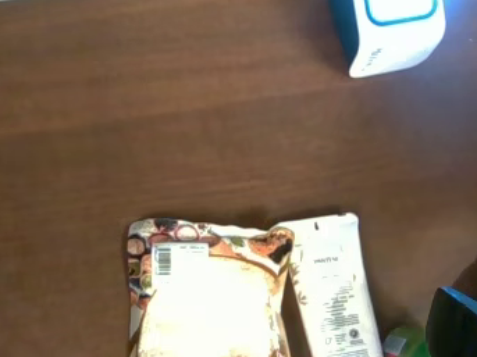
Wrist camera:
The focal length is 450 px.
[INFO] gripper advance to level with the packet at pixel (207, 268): 23.9 cm
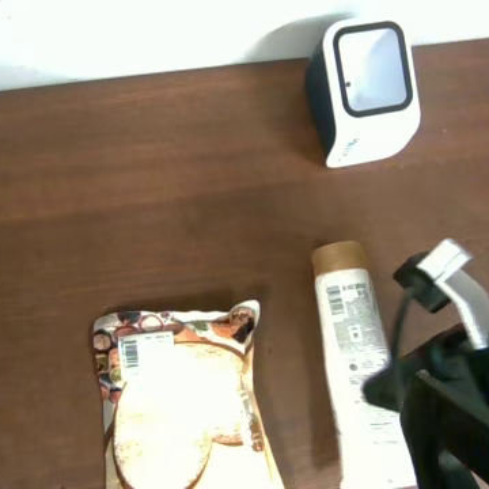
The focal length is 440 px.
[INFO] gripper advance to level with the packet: 20.2 cm
